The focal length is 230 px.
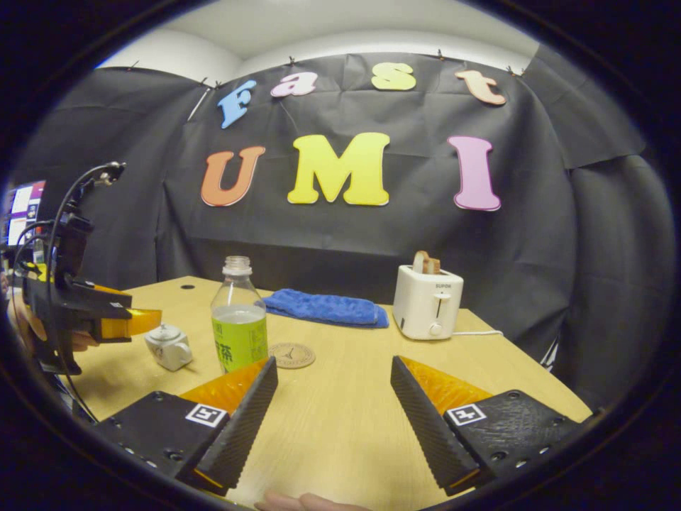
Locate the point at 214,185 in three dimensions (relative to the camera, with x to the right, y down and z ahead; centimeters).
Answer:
(-58.3, -37.4, 89.5)

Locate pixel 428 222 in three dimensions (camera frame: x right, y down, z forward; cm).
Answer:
(27.3, -11.7, 66.3)

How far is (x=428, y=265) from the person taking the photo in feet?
1.711

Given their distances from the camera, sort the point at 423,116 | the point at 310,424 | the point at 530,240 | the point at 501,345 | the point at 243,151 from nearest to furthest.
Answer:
the point at 310,424 < the point at 501,345 < the point at 530,240 < the point at 423,116 < the point at 243,151

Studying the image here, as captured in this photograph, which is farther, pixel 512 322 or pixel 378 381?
pixel 512 322

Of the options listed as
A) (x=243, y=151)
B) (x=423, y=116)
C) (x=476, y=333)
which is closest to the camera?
(x=476, y=333)

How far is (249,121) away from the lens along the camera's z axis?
2.842ft

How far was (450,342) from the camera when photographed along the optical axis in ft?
1.433

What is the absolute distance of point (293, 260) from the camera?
0.780 metres

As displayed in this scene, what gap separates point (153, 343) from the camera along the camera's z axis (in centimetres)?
22.2

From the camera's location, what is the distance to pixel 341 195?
2.439ft

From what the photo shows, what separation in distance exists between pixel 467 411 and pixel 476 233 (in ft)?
2.269

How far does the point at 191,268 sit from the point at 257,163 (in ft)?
2.127

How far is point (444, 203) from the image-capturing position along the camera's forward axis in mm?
646

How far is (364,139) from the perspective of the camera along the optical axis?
0.725m

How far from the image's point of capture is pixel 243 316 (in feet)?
0.674

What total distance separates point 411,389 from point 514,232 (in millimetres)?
734

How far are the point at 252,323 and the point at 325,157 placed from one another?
0.733 m

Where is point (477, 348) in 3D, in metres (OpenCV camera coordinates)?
(0.303, 0.228, 0.393)

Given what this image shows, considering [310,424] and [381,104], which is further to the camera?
[381,104]

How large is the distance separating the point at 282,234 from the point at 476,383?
0.753 metres

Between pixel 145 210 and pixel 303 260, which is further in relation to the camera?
pixel 145 210

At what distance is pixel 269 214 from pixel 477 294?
2.609 ft
